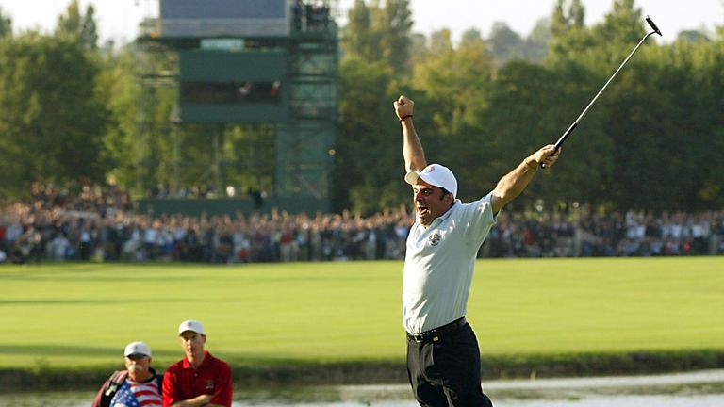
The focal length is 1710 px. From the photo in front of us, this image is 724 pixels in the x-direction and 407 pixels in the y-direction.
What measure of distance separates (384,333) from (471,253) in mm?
17355

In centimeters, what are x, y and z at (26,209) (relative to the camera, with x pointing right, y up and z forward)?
(-1243, -23, 6359)

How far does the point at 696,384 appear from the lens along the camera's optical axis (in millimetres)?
23703

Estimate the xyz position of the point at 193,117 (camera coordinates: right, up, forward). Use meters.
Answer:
(-7.84, 4.02, 79.94)

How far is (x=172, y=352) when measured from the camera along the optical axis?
85.3 ft

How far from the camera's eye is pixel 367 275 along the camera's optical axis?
49.8 metres

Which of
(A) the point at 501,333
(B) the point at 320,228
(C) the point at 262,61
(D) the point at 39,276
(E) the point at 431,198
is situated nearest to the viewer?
(E) the point at 431,198

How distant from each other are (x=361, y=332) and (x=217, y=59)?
51516 mm

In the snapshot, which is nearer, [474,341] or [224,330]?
[474,341]

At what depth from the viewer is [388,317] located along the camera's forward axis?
32625 mm

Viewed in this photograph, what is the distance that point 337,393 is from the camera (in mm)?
23328

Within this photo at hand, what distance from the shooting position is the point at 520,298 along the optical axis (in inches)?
1508

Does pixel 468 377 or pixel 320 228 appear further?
pixel 320 228

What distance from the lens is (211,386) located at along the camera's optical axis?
15148 millimetres

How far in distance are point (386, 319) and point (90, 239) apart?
31.3 metres

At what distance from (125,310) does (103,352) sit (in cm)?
864

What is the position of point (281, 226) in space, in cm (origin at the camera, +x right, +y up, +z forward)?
(-301, -86, 6394)

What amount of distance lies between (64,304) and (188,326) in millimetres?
22829

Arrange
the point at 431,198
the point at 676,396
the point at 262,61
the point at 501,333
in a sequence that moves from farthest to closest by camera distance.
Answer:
the point at 262,61, the point at 501,333, the point at 676,396, the point at 431,198

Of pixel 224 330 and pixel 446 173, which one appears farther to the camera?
pixel 224 330

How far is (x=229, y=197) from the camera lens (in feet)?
262

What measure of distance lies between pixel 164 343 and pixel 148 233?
35416 mm

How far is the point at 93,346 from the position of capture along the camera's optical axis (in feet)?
89.3
